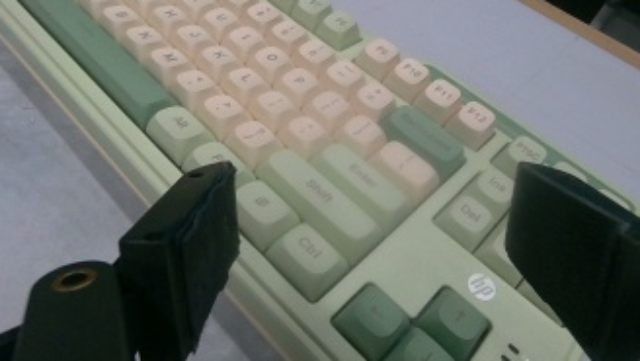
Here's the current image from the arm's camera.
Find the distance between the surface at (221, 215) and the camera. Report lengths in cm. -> Roughly 8.9 cm.
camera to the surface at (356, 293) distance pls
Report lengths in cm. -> 13.8 cm, roughly.
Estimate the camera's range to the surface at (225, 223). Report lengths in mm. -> Its depth is about 91 mm.
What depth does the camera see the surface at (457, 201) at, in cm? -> It's about 16.1 cm away.
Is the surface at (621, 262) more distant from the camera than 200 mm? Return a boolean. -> false
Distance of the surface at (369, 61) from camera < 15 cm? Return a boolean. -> false
